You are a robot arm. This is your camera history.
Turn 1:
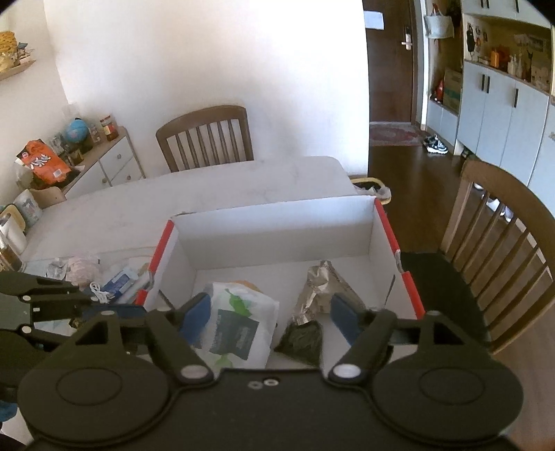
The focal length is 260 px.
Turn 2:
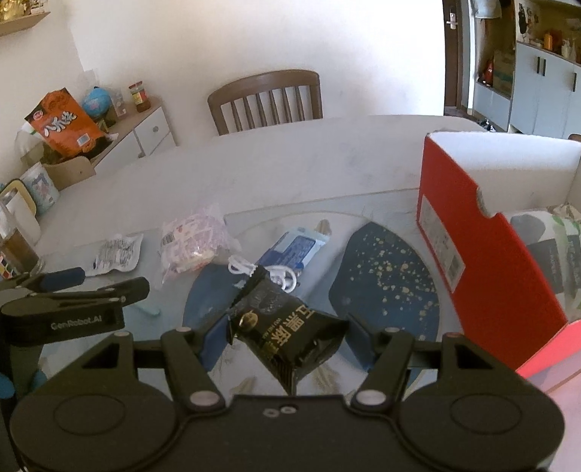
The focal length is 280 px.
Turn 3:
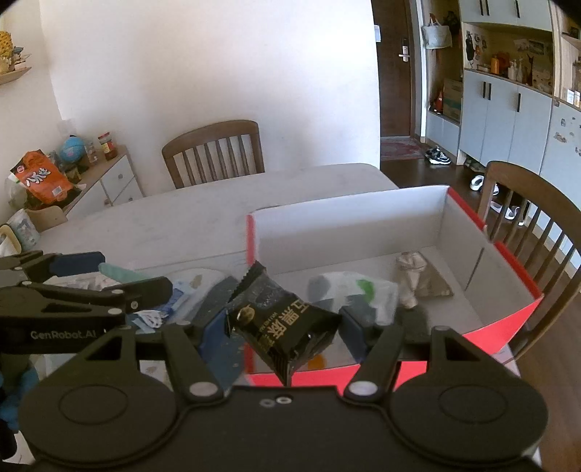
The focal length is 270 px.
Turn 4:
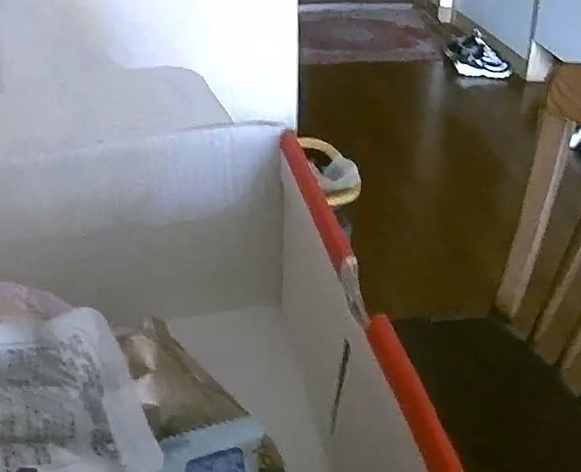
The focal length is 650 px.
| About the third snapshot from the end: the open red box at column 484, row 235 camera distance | 0.161m |
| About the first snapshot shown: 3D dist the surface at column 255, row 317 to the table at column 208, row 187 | 0.418m |
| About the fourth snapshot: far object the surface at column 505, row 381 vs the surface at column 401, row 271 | the surface at column 401, row 271 |
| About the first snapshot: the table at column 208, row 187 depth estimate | 0.588m |
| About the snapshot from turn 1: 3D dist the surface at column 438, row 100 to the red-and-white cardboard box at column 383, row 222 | 2.693m |
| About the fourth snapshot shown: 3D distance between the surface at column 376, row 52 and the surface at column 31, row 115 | 2.184m |
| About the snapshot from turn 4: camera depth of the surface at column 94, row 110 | 0.536m |
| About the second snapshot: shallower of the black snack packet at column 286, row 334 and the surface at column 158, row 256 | the black snack packet at column 286, row 334 |
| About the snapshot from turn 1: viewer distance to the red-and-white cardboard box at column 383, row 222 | 0.270m |
